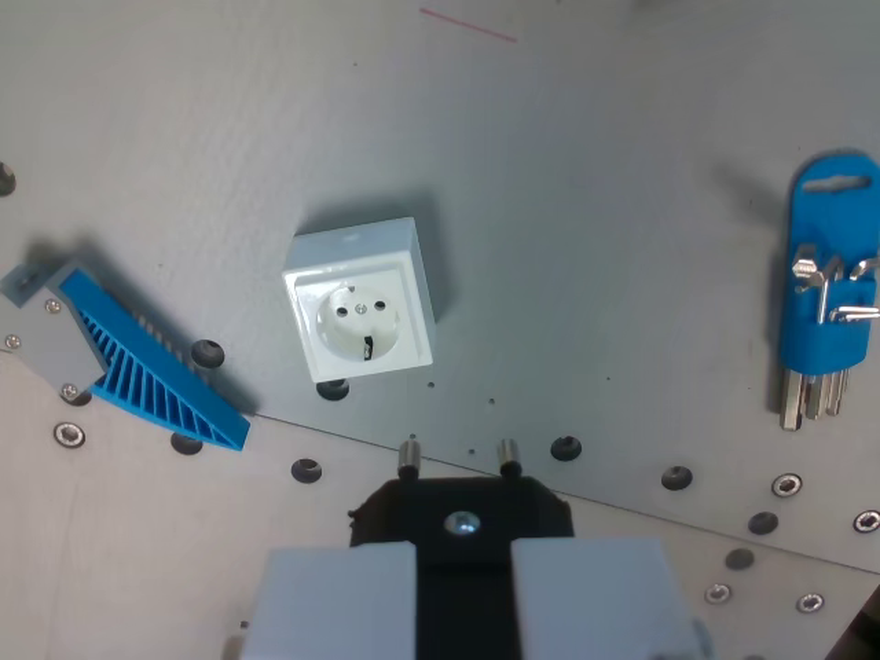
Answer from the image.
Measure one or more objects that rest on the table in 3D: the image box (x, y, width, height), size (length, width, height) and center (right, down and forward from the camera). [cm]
white power socket: [283, 217, 151, 165], [6.3, 6.2, 5.1], [-3.6, -1.8, 41.3] cm

